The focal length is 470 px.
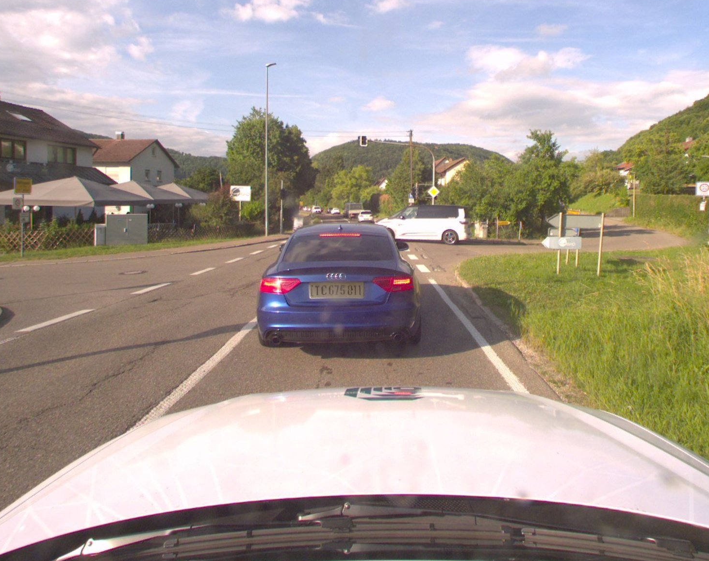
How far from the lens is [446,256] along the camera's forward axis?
1601cm

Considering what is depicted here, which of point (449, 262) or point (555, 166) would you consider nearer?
point (449, 262)

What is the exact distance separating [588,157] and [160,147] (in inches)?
2543

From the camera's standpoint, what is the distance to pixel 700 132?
55772 mm

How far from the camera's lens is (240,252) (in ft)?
65.6

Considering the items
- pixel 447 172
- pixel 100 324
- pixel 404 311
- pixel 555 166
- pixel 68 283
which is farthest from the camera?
pixel 447 172

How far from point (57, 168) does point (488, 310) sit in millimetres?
39174

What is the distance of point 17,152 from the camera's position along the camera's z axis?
35.0 m

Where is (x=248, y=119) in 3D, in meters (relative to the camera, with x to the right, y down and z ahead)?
(-17.01, -25.78, 74.06)

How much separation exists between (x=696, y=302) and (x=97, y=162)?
181 ft

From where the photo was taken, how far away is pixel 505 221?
26474mm

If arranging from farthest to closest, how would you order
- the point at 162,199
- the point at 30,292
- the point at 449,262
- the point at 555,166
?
the point at 162,199 > the point at 555,166 > the point at 449,262 > the point at 30,292

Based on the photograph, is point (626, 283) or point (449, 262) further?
point (449, 262)

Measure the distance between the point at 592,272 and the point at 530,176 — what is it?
16.0 meters

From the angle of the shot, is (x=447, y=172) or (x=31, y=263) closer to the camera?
(x=31, y=263)

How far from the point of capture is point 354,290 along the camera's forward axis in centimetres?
480

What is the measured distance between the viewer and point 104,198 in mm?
25045

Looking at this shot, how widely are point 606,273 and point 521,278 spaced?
3.74m

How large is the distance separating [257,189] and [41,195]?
2425 cm

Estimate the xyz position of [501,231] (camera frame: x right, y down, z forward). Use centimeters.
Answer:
(872, -289, 2709)

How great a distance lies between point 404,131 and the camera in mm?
49172

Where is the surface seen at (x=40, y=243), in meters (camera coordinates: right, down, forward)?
(-14.64, -1.86, 22.80)

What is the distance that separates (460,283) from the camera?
9.45 metres
